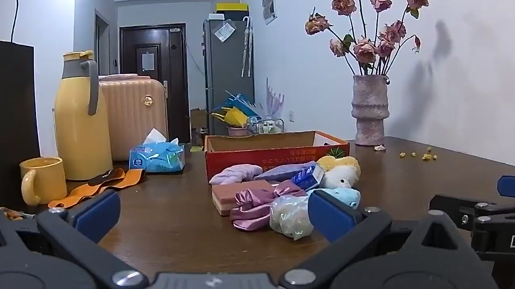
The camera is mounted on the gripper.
If this photo were rotated 90 degrees clockwise, would the tissue pack end up above or below the yellow mug?
Below
If the yellow mug were slid straight toward the tissue pack, would it move right or left across the image?
Right
Suppose two copies of the yellow jug slid sideways at the same speed in opposite directions. Which way, left or right, is the one that exits the photo last going?
Right
Sorting items by how far they are from the camera, farthest first, does the tissue pack come after the yellow mug?
No
If a hand at the photo's centre retreats from the yellow jug, does it go left or right?
Right
Moving straight from the camera at a steady speed, which of the tissue pack or the yellow mug would be reached later?
The tissue pack
